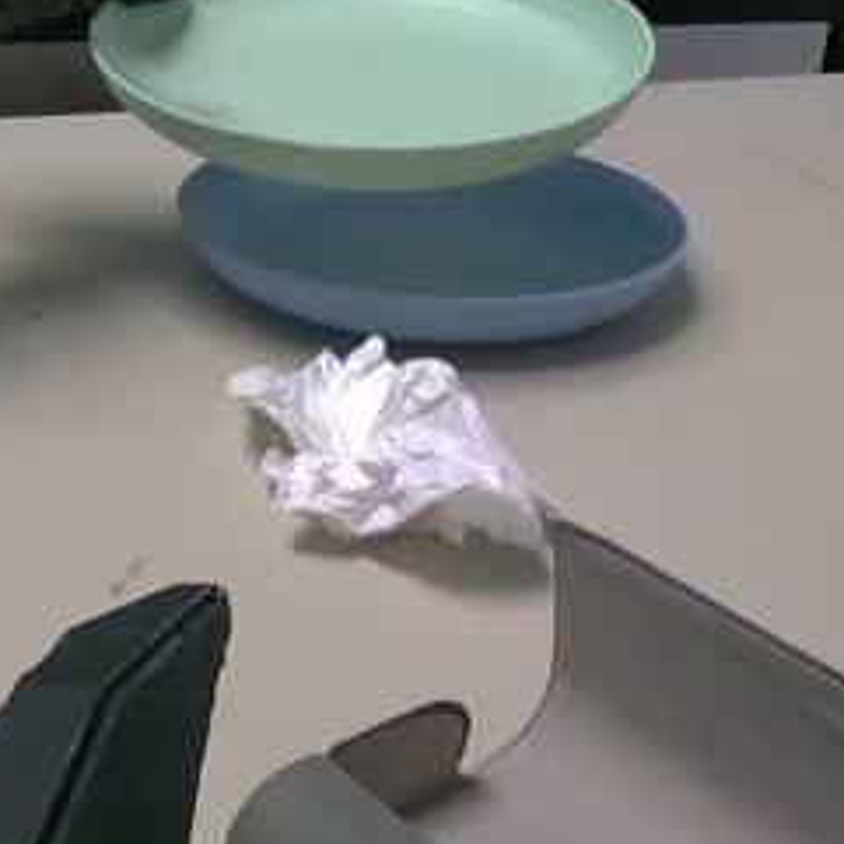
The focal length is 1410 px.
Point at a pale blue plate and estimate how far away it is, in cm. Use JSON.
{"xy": [436, 246], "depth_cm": 55.5}
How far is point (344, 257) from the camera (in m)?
0.529
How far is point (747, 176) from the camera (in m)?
0.699
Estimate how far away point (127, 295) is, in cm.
50.6
